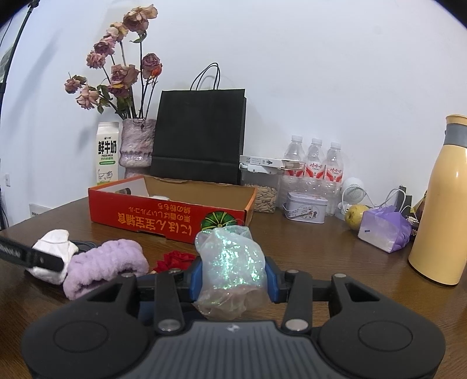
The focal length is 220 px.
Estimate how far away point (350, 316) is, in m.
0.055
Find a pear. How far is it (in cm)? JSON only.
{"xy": [354, 215], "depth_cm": 47.8}
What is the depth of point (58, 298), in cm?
16.7
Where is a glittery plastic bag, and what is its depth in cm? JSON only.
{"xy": [230, 262], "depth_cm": 12.3}
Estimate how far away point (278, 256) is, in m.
0.345
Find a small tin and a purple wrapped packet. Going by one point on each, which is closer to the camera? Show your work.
Small tin: at (306, 207), depth: about 52.9 cm
Purple wrapped packet: at (382, 230), depth: about 38.7 cm
Comparison: 38.7 < 52.9
Closer: purple wrapped packet
